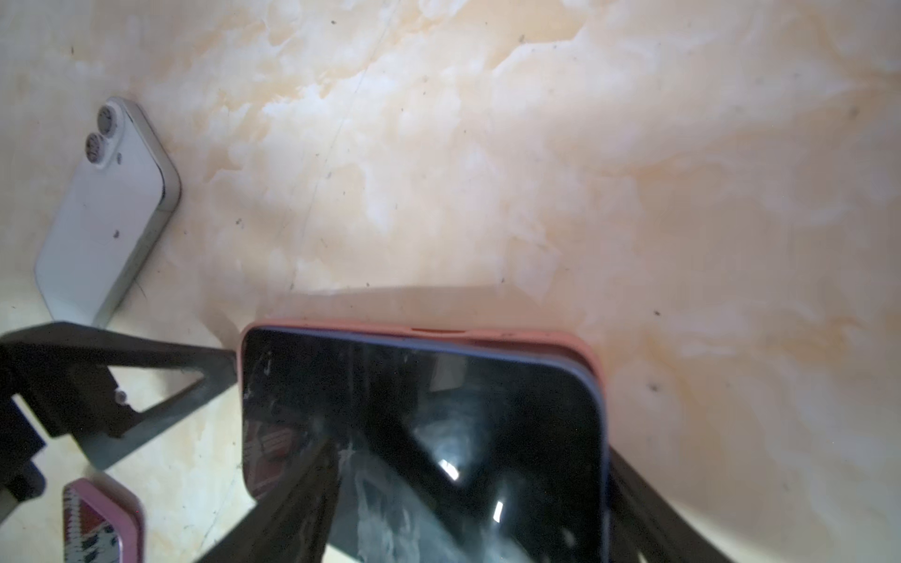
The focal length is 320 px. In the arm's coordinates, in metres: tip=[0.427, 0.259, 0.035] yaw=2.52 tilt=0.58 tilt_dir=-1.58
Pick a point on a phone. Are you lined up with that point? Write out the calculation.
Phone: pixel (123, 192)
Spot straight below the gripper: (452, 455)
Error right in the image ≈ -0.196 m
Error up in the image ≈ 0.092 m
Image right, in the arm's axes = (cos(yaw), sin(yaw)) = (cos(2.52), sin(2.52)) = (-0.813, 0.582)
Image up, in the arm's axes = (-sin(yaw), cos(yaw)) = (-0.582, -0.813)
Move = error right × image right + error up × image up = -0.196 × (-0.813, 0.582) + 0.092 × (-0.582, -0.813) = (0.106, -0.189) m
Target = tip + move = (0.427, 0.259) + (0.106, -0.189) = (0.533, 0.070) m
Distance to move = √(0.106² + (-0.189)²) = 0.217 m
Lined up (within 0.02 m)? 0.217 ≥ 0.02, so no
